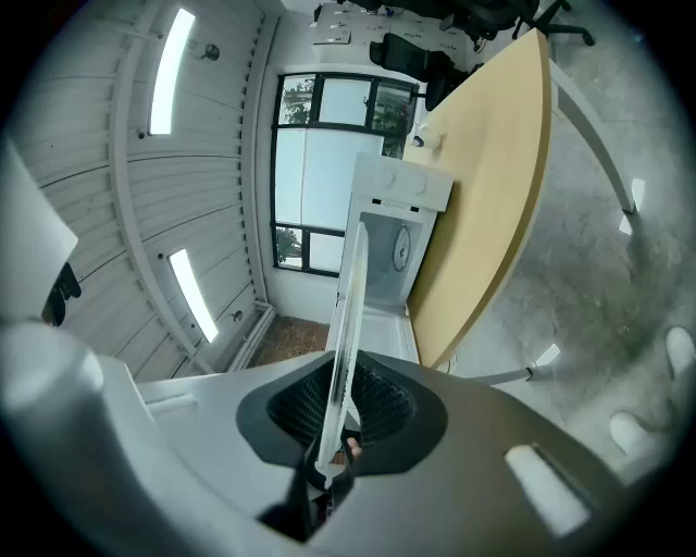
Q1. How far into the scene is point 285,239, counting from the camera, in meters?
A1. 3.101 m

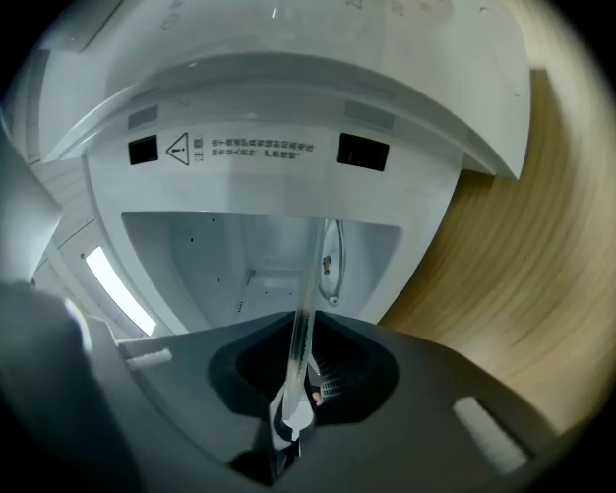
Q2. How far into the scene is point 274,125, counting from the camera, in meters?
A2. 0.046 m

